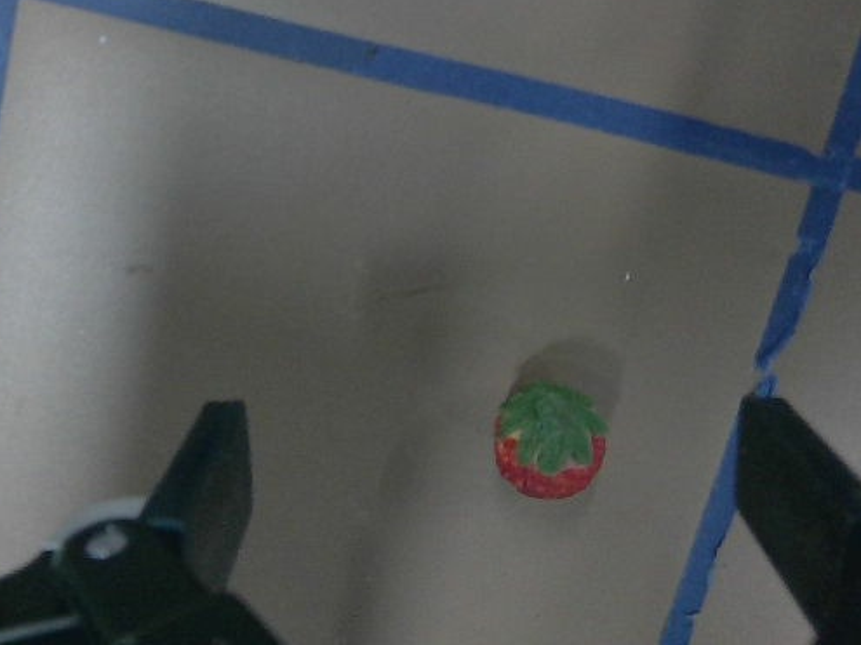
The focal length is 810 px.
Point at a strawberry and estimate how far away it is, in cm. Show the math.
Pixel: (550, 445)
Opposite edges: (551, 383), (551, 498)
Span in the image = 498 − 383 = 115 px
True span ≈ 3.1 cm
Distance = focal length × true span / span in the image = 810 × 3.1 / 115 = 21.8 cm
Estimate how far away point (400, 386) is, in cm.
24.4
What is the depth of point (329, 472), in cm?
24.8
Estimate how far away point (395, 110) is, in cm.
22.8
